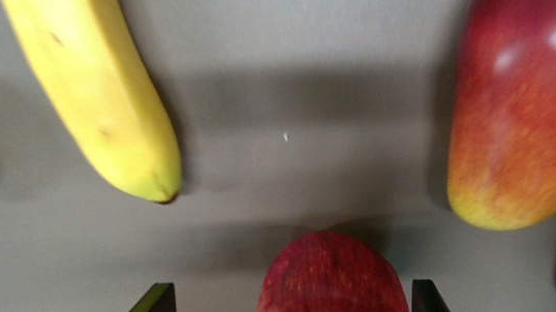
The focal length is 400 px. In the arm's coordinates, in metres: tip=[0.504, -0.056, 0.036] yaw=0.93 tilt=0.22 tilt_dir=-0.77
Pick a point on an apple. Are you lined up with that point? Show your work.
Apple: pixel (331, 308)
Going straight down, the gripper lands at: (296, 290)
Error right in the picture ≈ 0.014 m
Error up in the picture ≈ -0.001 m
Picture right, in the arm's axes = (cos(yaw), sin(yaw)) = (cos(0.93), sin(0.93)) = (0.598, 0.802)
Picture up, in the arm's axes = (-sin(yaw), cos(yaw)) = (-0.802, 0.598)
Move = error right * picture right + error up * picture up = 0.014 * (0.598, 0.802) + (-0.001) * (-0.802, 0.598) = (0.009, 0.011) m
New position = tip + move = (0.504, -0.056) + (0.009, 0.011) = (0.513, -0.045) m
Distance to move = sqrt(0.009^2 + 0.011^2) = 0.014 m
Lined up (within 0.02 m)? 0.014 < 0.02, so yes
